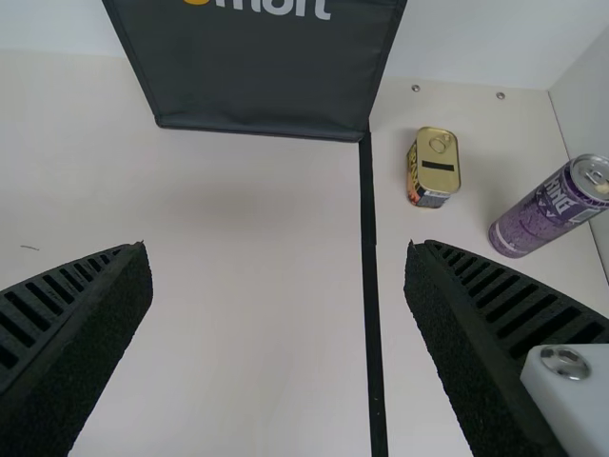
- So how far away from us is the purple can near (547,212) in this picture? Use a full sentence.
- The purple can near (547,212) is at a depth of 39.2 centimetres.
- Taking depth into account, what's the distance between the small tin near (437,167) and the spot at (556,85)? Use a full sentence.
- The vector from the small tin near (437,167) to the spot at (556,85) has a length of 31.2 centimetres.
- I'm wondering how far the spot at (368,339) is from the purple can near (547,212). Use a full sentence.
- The segment joining the purple can near (547,212) and the spot at (368,339) has a length of 23.6 centimetres.
- camera to the small tin near (437,167) distance pls
Use a full sentence.
- Seen from the camera, the small tin near (437,167) lies at a depth of 47.9 centimetres.
- Please report the distance between the lens and the spot at (191,430). Use a full sentence.
- The camera is separated from the spot at (191,430) by 37.4 centimetres.
- What's the distance to the spot at (178,159) from the camera position? Use a full sentence.
- Measured from the camera, the spot at (178,159) is 50.8 centimetres away.
- Relative to the camera, is the spot at (243,260) nearer than the spot at (556,85)? Yes or no?
- yes
- I'd like to know the distance between the spot at (178,159) and the spot at (243,260). Use a full sentence.
- The spot at (243,260) lies at a distance from the spot at (178,159) of about 17.3 centimetres.
